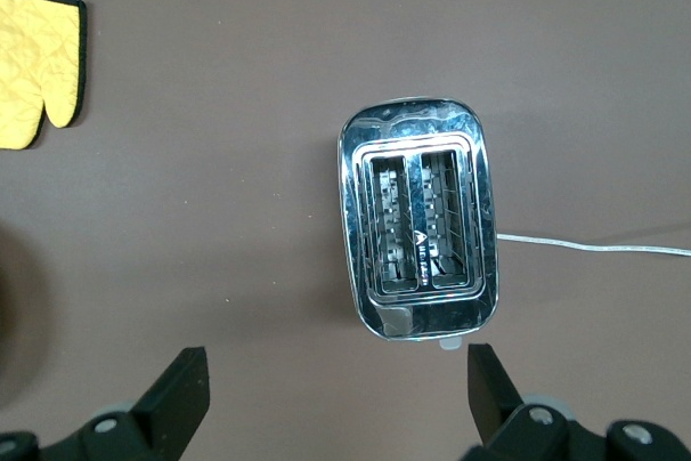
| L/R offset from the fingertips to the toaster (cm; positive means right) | 6.7 |
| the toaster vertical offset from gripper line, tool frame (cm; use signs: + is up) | 0.2 |
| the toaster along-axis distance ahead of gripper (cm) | 28.7 |
